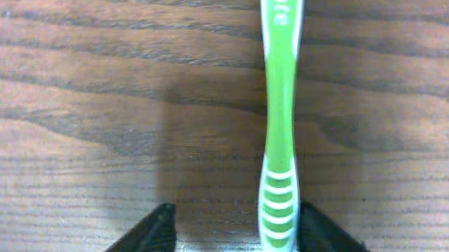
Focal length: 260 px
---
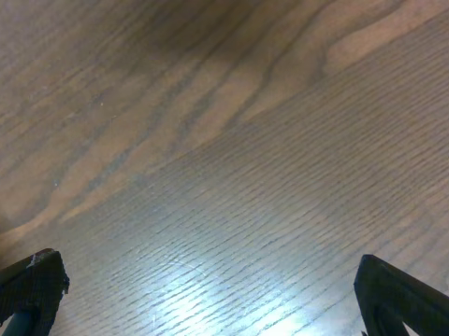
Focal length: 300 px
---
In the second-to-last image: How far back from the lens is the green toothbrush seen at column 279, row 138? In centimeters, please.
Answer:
approximately 8.5 centimeters
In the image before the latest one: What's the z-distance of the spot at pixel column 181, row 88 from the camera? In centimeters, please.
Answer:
approximately 9.8 centimeters
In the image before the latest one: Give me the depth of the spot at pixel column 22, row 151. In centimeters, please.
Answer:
approximately 10.6 centimeters
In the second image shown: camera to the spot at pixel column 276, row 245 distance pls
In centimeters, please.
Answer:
approximately 22.5 centimeters
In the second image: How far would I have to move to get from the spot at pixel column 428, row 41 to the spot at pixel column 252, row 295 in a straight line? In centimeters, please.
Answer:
approximately 21.6 centimeters
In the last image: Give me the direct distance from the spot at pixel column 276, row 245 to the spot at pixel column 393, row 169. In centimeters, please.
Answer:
approximately 9.8 centimeters
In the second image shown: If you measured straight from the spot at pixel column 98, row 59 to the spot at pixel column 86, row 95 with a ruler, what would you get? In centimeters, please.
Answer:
approximately 2.7 centimeters
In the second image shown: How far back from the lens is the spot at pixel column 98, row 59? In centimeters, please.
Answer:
approximately 20.9 centimeters
